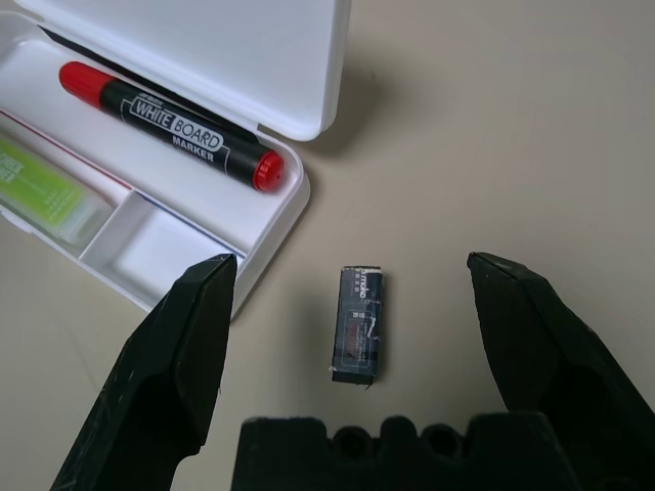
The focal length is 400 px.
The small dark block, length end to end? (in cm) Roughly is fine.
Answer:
I make the small dark block about 4cm.
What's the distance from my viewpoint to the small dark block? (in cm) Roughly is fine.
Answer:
14cm from the camera.
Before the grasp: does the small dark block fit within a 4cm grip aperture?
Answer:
Yes.
